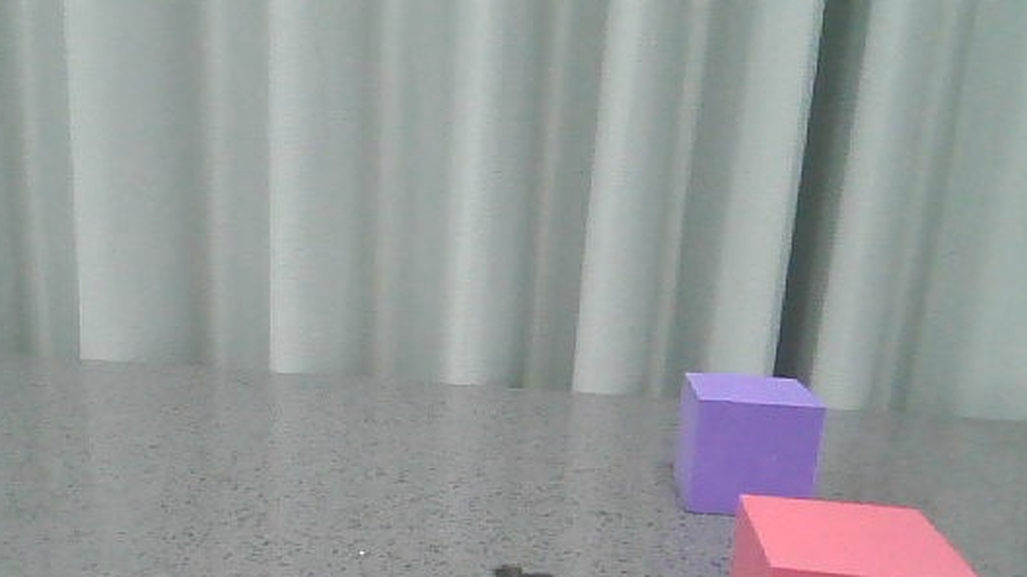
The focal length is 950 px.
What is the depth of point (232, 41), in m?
0.69
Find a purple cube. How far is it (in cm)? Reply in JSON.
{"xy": [751, 428], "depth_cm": 46.9}
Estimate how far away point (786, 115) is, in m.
0.66
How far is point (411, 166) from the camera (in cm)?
70.6
